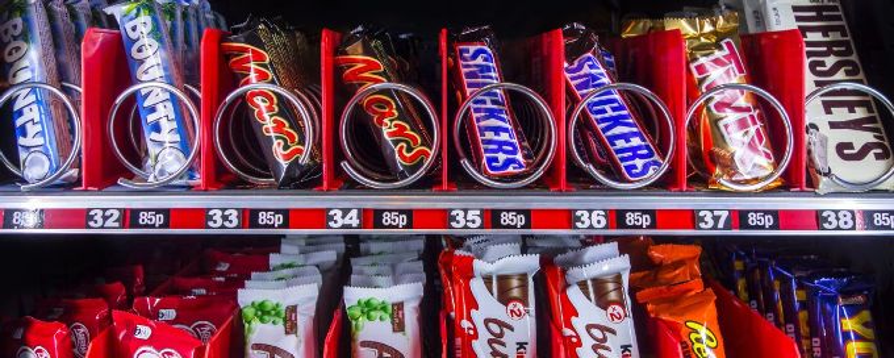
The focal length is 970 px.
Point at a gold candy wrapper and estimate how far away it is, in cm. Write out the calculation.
Location: (726, 111)
Opposite edges: (689, 17), (750, 183)
Size in the image = √((750 − 689)² + (183 − 17)²) = 177 px
Physical size ≈ 12.5 cm
Depth = focal length × physical size / size in the image = 970 × 12.5 / 177 = 68.5 cm
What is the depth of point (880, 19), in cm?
75.5
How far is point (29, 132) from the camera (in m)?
0.68
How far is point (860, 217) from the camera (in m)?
0.64
